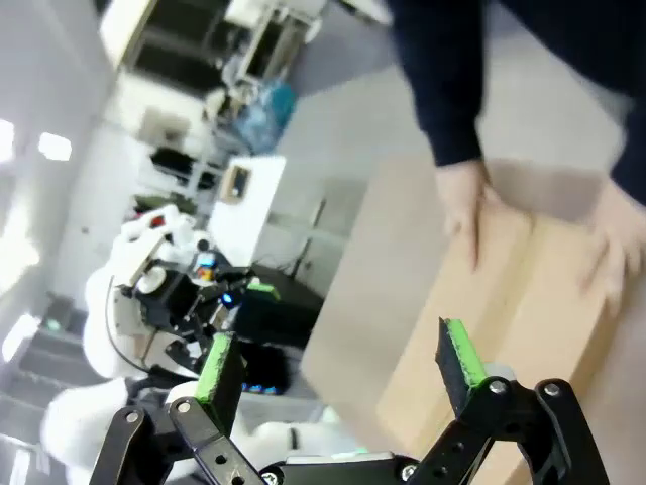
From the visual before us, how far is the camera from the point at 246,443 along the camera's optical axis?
2.337 ft

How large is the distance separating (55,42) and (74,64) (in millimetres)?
733

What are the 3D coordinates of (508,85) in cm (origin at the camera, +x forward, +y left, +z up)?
(151.3, -89.6, 79.9)

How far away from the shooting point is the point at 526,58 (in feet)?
4.70

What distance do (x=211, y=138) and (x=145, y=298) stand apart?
4.89 meters

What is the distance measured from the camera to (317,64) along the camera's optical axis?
12.785ft

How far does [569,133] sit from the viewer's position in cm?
119.4

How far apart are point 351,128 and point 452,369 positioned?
284.9 cm

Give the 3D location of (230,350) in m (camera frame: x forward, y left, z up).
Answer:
(0.140, 0.037, -0.040)

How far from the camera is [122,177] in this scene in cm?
457.8

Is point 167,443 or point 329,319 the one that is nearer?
point 167,443

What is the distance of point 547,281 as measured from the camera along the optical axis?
369 millimetres

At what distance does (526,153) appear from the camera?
4.505ft

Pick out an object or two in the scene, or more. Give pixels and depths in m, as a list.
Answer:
- box (504, 323): 0.405 m

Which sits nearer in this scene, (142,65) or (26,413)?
(26,413)

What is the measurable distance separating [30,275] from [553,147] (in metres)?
4.75

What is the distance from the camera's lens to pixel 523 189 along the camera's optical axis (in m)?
0.53
